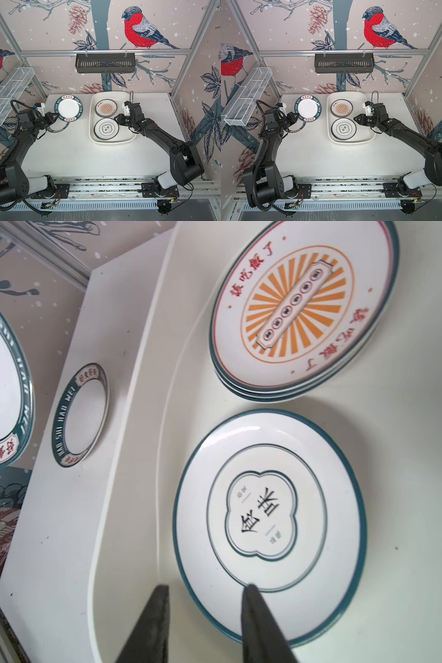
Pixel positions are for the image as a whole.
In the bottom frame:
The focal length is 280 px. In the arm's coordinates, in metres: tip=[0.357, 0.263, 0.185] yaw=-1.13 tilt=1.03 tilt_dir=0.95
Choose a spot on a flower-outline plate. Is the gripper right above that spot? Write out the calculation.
Flower-outline plate: at (269, 525)
Where the gripper would land: (329, 576)
Error right in the image ≈ -0.046 m
Error up in the image ≈ 0.035 m
Image right, in the arm's axes = (cos(yaw), sin(yaw)) = (cos(-1.13), sin(-1.13)) = (0.427, -0.904)
Image up, in the arm's axes = (-sin(yaw), cos(yaw)) = (0.904, 0.427)
Move = error right × image right + error up × image up = -0.046 × (0.427, -0.904) + 0.035 × (0.904, 0.427) = (0.012, 0.057) m
New position = tip + move = (0.357, 0.263) + (0.012, 0.057) = (0.369, 0.320) m
Distance to move = √(0.012² + 0.057²) = 0.058 m
Lined up (within 0.02 m)? 0.058 ≥ 0.02, so no
